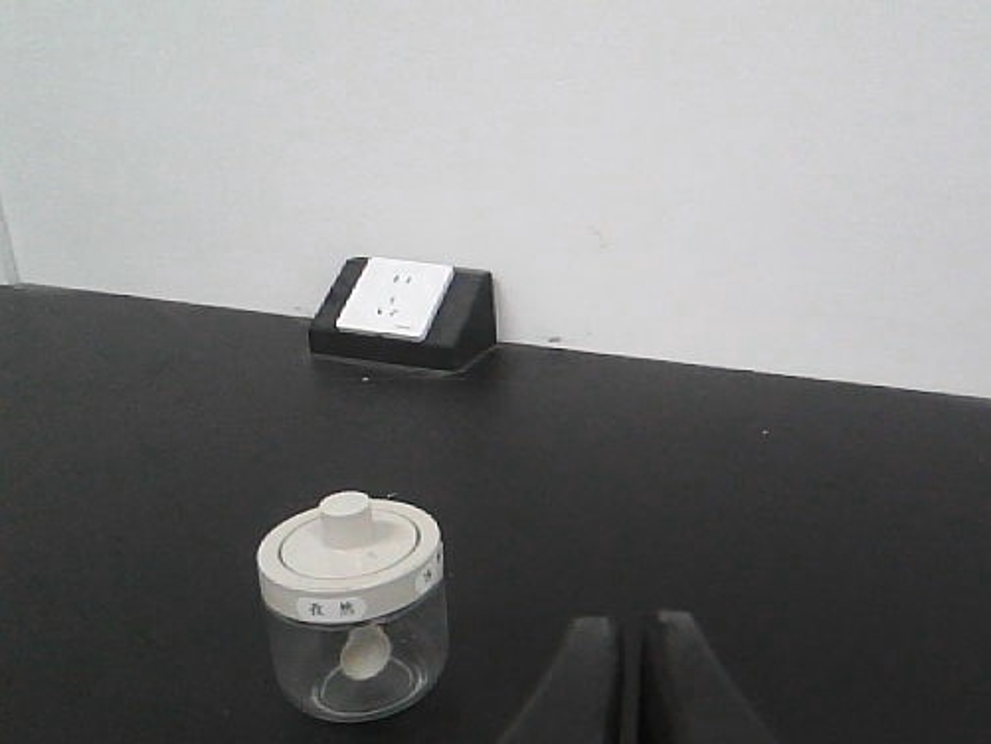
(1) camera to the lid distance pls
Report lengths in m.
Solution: about 0.427 m
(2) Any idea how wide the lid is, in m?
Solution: about 0.077 m
